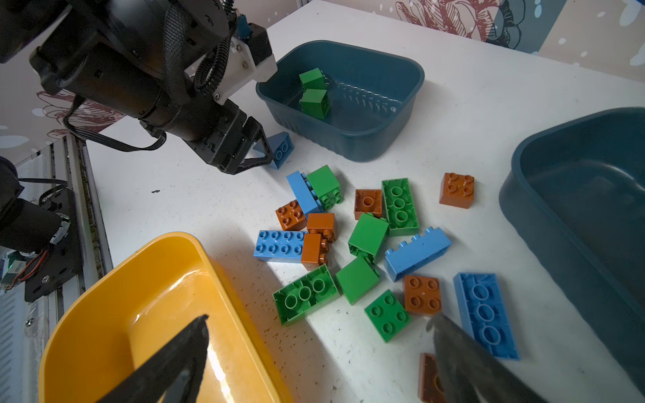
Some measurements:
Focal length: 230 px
<question>How much farther forward along the gripper's pointing direction is the blue sloped brick at pixel (282, 149) than the fingertips, in inches? Return JSON.</question>
<answer>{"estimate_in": 11.2}</answer>
<question>How much farther forward along the gripper's pointing direction is the single brown brick at pixel (457, 190) than the fingertips, in inches? Return JSON.</question>
<answer>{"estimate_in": 6.9}</answer>
<question>How far do I shift left or right to line up with the blue sloped brick at pixel (282, 149), in inches? Return JSON. Use signs: + is right.</question>
<answer>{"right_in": -2.2}</answer>
